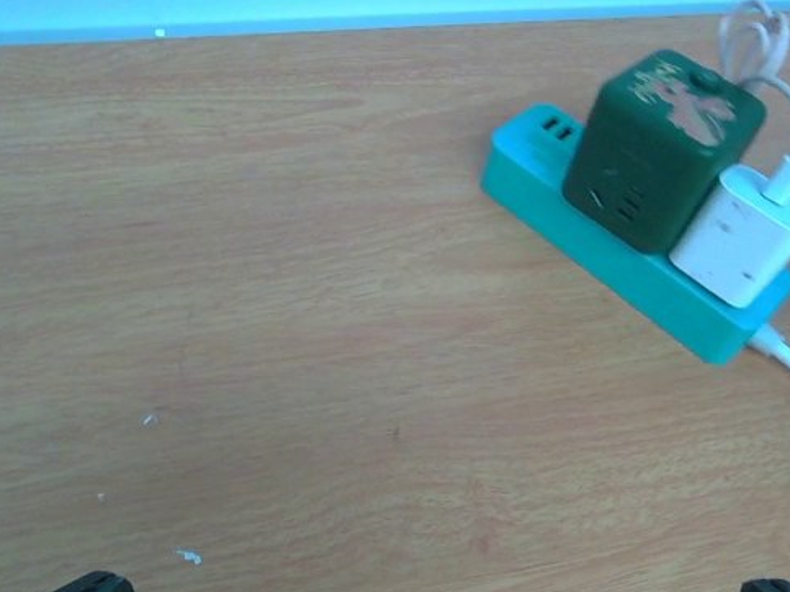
### Turn this picture upside down. Is the dark green cube plug at 669,123 then on the left or right of the turquoise socket strip?
left

### If a person described the turquoise socket strip as being to the left of the white plug at 741,237 here, did they get it right?
yes

### Once the picture is rotated 180 degrees, which would have the smaller top-origin y pixel value, the dark green cube plug at 669,123 or the white plug at 741,237?
the white plug

### Where would you grab the white plug at 741,237, its right or left side, to pull it out toward the nearest side edge of the image?
right

